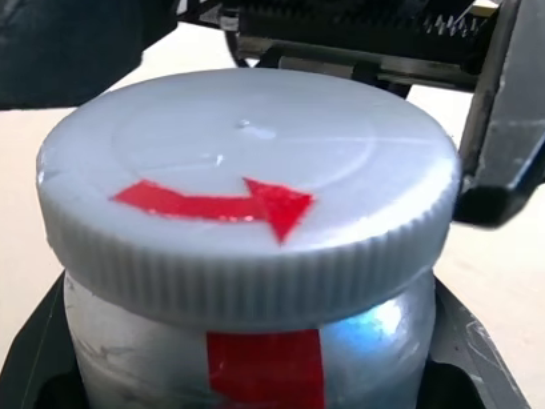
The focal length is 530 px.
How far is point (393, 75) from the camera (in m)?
0.14
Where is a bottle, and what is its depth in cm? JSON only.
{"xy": [249, 341], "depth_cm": 7.2}
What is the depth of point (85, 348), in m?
0.08
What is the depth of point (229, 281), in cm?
6.4
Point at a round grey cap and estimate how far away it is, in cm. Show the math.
Pixel: (249, 203)
Edges: (40, 200), (453, 200)
Size in the image = 453 - 40 = 413 px
Physical size ≈ 5.9 cm
Distance from the camera = focal length × physical size / size in the image = 530 × 5.9 / 413 = 7.6 cm
